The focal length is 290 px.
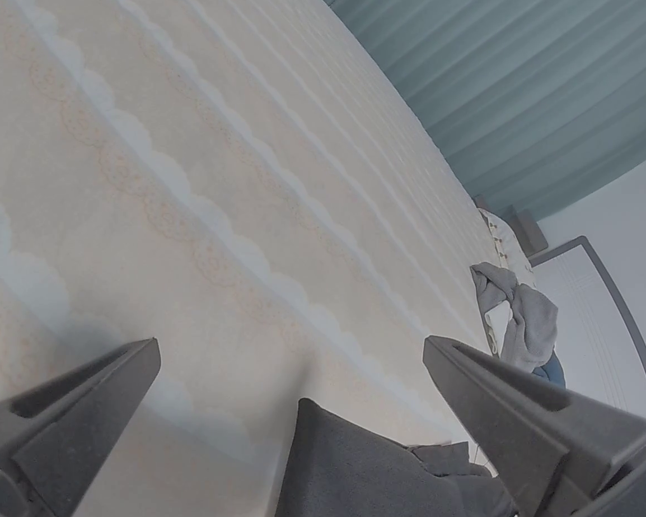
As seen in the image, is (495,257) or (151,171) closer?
(151,171)

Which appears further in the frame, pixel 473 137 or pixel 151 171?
pixel 473 137

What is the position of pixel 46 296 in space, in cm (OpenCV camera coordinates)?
(-8.7, 1.6, 6.9)

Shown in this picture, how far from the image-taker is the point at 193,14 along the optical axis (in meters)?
0.17

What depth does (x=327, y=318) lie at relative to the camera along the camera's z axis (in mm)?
175

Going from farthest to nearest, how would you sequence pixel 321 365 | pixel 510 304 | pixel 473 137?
pixel 473 137, pixel 510 304, pixel 321 365

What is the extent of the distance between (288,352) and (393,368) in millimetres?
104

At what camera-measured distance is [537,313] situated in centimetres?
49.6

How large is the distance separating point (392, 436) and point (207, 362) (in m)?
0.14

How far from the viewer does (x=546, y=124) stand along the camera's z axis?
3.965ft

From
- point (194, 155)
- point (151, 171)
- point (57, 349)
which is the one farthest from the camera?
point (194, 155)

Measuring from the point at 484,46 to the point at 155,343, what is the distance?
1.59 m

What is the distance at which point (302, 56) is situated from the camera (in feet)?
1.07

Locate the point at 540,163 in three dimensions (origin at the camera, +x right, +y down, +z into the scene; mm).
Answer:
(1220, -468, 1355)

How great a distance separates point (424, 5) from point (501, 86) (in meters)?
0.54

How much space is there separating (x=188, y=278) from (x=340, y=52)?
62.5 cm

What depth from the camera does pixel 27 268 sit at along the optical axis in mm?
65

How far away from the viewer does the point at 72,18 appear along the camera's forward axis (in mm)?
88

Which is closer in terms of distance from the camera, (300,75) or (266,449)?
(266,449)

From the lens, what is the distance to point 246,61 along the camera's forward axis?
0.21 meters

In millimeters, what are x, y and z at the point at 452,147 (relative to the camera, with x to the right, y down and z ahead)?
(702, -567, 1416)

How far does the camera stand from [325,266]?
0.19 m

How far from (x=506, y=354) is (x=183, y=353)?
0.53 m
